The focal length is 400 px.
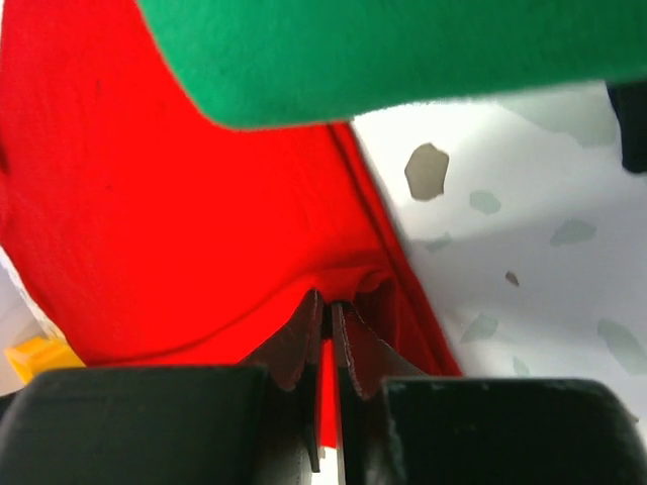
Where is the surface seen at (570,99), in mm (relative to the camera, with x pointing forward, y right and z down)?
(94, 57, -36)

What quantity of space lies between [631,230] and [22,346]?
0.89 metres

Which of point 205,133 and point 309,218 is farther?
point 205,133

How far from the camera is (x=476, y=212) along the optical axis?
0.12 meters

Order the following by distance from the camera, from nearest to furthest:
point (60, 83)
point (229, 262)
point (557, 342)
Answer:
point (557, 342), point (229, 262), point (60, 83)

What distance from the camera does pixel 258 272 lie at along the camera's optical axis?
8.18 inches

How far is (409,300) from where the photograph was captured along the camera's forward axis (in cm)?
15.0

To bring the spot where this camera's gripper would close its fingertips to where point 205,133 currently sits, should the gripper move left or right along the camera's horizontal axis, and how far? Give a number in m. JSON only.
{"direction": "left", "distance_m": 0.060}

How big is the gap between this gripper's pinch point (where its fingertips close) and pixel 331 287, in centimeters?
0.5

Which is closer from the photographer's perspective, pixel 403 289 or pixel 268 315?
pixel 403 289

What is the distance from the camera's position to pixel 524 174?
0.11 m

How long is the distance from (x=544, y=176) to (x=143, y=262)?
0.29m

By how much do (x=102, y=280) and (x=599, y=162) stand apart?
1.366 ft

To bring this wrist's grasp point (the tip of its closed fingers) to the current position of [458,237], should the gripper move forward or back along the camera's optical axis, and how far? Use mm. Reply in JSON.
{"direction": "back", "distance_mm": 21}

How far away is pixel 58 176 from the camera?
13.67 inches

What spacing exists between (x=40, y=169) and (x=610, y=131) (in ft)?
1.41

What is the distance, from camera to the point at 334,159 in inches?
5.66

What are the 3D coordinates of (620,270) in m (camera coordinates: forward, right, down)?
(0.104, 0.076, 0.006)

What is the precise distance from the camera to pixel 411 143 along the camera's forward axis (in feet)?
0.40

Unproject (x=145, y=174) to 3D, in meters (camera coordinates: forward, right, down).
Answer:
(0.250, -0.118, -0.047)

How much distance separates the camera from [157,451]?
0.03 metres

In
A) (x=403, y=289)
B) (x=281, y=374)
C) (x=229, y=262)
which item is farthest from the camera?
(x=229, y=262)

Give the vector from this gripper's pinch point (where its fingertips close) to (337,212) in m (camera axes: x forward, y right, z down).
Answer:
(0.004, 0.004, -0.032)

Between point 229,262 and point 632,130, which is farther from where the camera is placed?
point 229,262

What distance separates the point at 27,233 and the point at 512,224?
55.1 centimetres

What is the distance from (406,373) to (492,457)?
0.173ft

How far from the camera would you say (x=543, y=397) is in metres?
0.03
